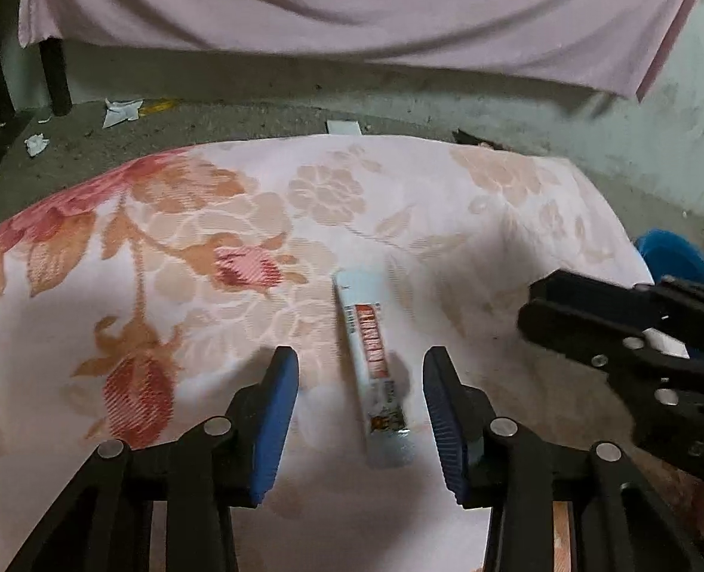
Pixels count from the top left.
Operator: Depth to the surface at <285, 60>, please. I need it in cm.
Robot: 84 centimetres
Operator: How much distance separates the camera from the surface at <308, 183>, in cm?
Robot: 16 centimetres
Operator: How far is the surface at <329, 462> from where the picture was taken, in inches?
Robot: 4 inches
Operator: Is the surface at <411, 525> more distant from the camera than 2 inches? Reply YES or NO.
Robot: YES
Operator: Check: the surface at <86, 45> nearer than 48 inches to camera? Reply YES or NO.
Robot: YES
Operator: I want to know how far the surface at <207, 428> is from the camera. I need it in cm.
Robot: 8 centimetres
